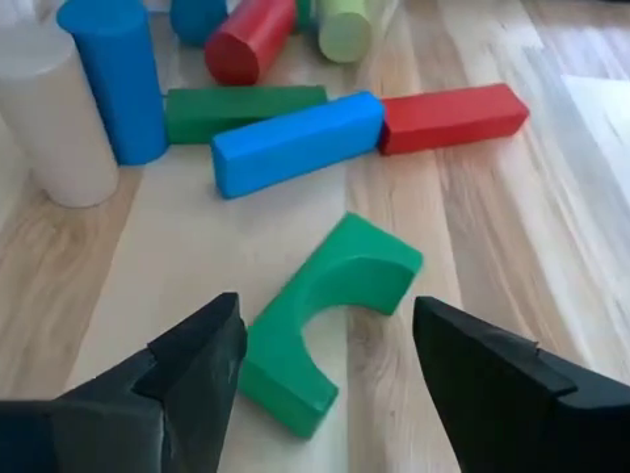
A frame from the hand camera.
How far from point (x=449, y=222) is point (x=221, y=100), in m? -> about 0.113 m
How much more distant from the viewpoint is point (x=379, y=216) than point (x=231, y=298), in m? -> about 0.079 m
Find the depth of point (x=320, y=91). Answer in m. -> about 0.202 m
depth of point (x=449, y=222) relative to point (x=436, y=355), how much more
Answer in m. -> about 0.089 m
How far does the camera sit from point (x=221, y=100), in m? -> about 0.191 m
how far is point (x=231, y=298) from point (x=515, y=213) in real life
Answer in m. -> about 0.141 m
